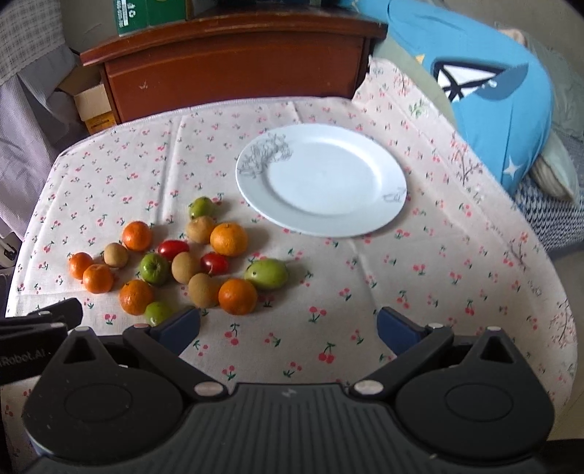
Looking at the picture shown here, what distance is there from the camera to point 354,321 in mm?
218

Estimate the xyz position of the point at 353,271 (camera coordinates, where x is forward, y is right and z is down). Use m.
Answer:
(0.246, 0.061, 0.024)

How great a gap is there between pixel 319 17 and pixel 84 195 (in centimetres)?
42.7

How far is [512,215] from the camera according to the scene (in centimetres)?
21.4

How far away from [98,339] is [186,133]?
1.215ft

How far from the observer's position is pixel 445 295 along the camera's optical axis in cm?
23.3

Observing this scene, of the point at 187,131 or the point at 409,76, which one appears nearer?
the point at 409,76

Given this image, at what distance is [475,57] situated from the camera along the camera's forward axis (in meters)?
0.184

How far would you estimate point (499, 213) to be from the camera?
0.229 m

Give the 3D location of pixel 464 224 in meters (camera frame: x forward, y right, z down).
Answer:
(0.275, 0.210, -0.025)

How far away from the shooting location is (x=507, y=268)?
0.229 meters

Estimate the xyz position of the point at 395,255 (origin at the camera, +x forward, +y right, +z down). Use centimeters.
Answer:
(25.8, 10.7, 1.0)

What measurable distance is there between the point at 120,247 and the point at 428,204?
0.352m

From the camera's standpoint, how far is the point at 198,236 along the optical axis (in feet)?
0.806

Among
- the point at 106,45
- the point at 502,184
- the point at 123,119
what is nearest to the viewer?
the point at 502,184

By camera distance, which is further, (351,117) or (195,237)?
(351,117)

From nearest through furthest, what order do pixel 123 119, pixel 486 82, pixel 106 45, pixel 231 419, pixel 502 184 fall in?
pixel 231 419 → pixel 486 82 → pixel 502 184 → pixel 106 45 → pixel 123 119

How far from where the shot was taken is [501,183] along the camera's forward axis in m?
0.220

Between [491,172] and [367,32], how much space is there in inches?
11.67

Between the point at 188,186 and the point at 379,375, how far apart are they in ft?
0.989

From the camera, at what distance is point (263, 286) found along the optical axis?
0.726 feet

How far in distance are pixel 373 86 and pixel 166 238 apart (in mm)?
395

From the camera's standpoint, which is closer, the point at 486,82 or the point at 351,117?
the point at 486,82
